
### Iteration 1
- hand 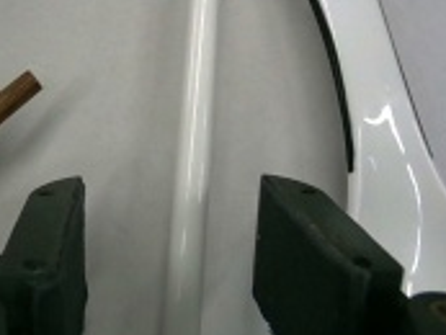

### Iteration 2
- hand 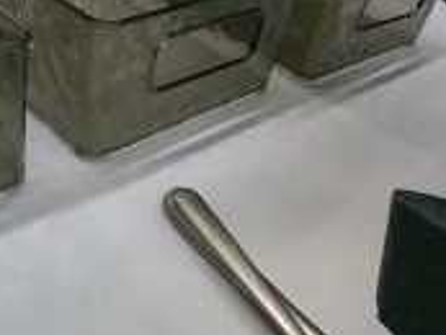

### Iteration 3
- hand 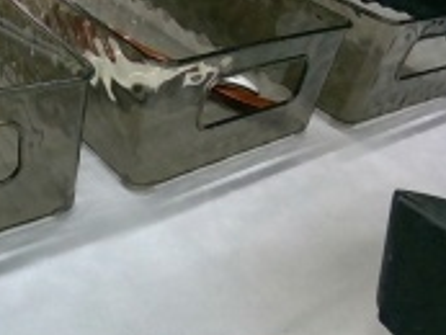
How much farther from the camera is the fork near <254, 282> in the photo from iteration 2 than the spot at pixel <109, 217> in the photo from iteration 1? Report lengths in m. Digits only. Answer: 0.12
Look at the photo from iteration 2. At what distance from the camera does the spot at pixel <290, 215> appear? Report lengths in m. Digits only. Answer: 0.28
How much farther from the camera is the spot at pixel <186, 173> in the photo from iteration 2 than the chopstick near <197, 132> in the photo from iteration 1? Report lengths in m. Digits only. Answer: 0.16
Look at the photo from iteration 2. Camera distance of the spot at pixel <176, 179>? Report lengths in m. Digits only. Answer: 0.29
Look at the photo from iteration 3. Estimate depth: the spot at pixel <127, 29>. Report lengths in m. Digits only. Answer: 0.46
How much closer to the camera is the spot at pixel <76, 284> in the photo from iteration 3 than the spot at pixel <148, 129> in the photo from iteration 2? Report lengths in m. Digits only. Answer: 0.06
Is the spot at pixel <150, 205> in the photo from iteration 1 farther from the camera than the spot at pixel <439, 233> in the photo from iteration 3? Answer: Yep
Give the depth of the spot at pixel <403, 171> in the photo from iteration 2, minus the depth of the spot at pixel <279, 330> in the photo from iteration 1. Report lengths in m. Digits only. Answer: 0.24
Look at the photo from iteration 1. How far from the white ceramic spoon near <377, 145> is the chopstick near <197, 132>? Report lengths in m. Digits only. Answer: 0.04
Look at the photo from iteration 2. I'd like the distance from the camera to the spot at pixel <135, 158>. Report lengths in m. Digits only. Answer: 0.29
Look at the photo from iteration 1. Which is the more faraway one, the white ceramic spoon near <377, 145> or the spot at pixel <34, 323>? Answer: white ceramic spoon near <377, 145>
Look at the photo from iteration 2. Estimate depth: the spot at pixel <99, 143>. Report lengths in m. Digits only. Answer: 0.28
